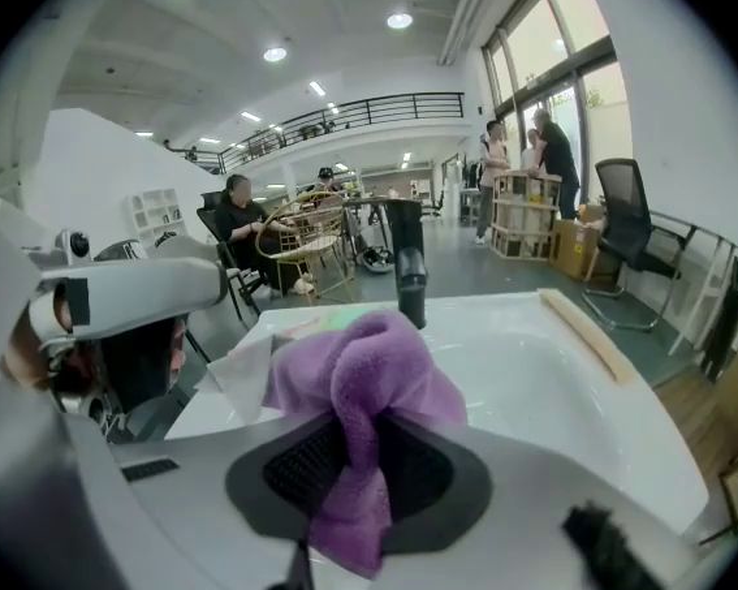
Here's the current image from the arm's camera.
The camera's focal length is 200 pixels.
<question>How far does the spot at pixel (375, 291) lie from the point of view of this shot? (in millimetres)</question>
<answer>1554 millimetres</answer>
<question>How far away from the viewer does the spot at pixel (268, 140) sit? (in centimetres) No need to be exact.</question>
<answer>457 centimetres</answer>
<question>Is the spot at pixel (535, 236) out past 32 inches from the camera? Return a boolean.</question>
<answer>True</answer>
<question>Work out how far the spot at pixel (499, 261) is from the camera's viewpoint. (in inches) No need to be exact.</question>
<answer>72 inches</answer>
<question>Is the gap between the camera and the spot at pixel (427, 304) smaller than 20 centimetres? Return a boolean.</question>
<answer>False</answer>
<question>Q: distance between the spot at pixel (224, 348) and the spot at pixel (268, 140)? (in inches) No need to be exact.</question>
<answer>247 inches</answer>
